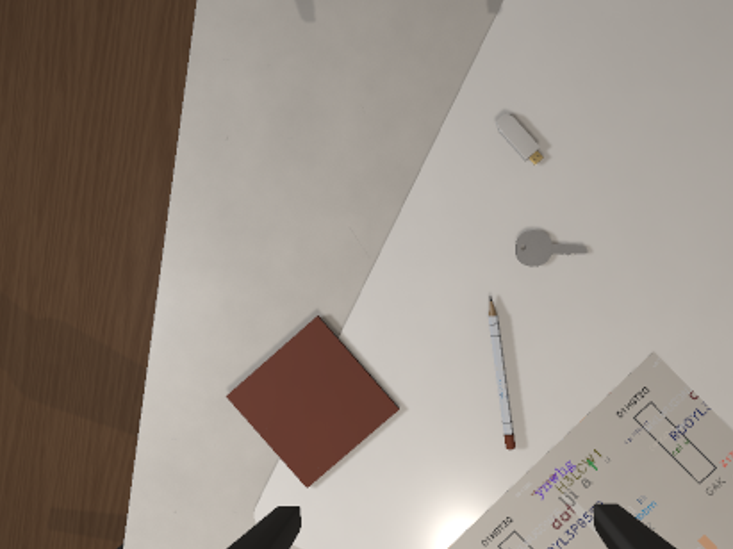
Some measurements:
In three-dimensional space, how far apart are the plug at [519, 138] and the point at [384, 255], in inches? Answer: Close to 5.0 inches.
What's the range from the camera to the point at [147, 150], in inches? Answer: 43.7 inches from the camera.
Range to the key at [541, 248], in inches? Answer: Roughly 13.3 inches.
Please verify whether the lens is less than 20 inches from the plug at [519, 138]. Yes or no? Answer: Yes
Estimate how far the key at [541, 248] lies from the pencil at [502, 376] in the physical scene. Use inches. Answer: Best guess: 3.8 inches.
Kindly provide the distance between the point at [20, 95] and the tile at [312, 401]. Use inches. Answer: Best guess: 44.9 inches.
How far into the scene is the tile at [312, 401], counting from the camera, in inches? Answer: Its depth is about 14.1 inches.
